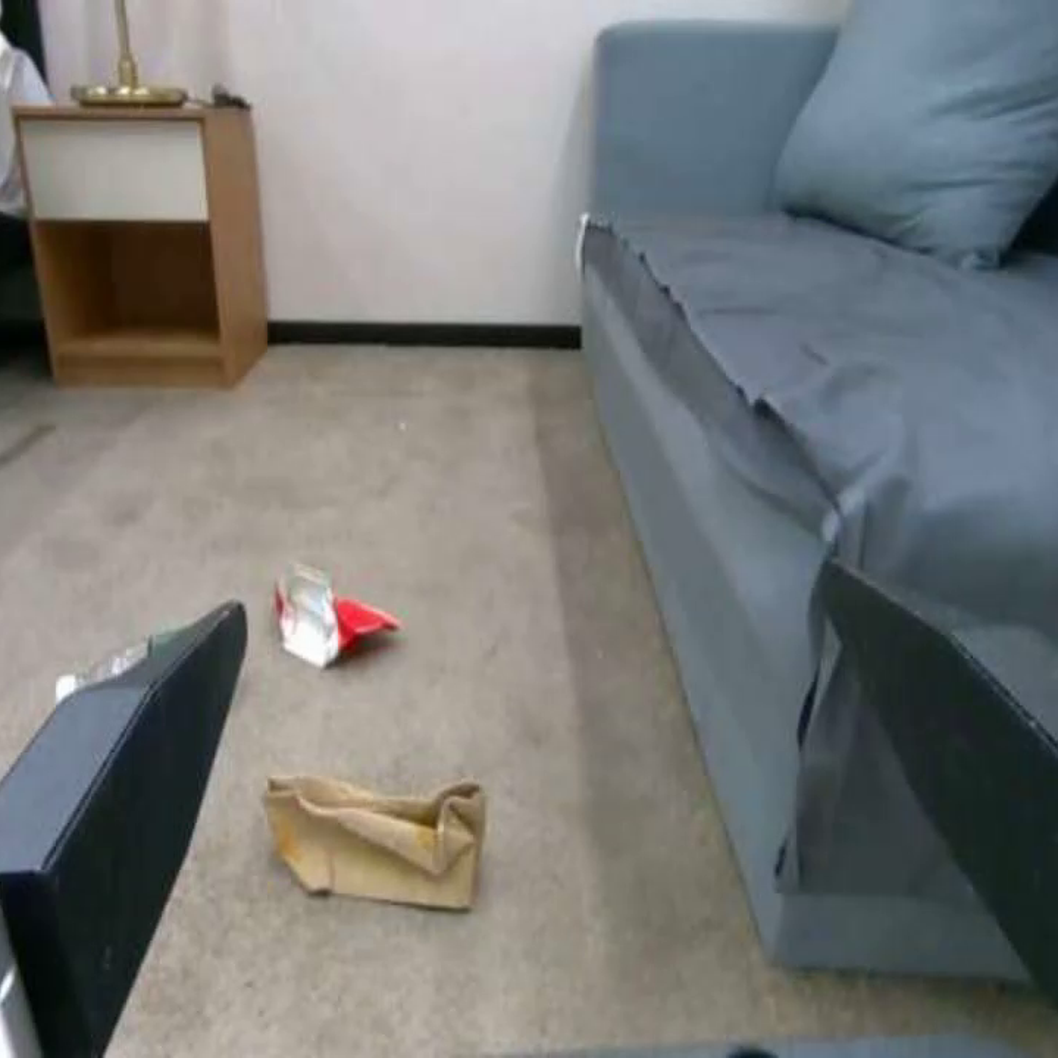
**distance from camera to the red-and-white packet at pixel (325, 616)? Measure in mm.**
I'd estimate 827 mm.

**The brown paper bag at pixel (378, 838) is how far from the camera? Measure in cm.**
The depth is 57.3 cm.

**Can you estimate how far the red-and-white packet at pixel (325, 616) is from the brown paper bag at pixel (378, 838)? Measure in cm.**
Estimated: 29.2 cm.

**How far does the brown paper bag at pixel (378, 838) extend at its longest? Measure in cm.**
That's around 17.3 cm.

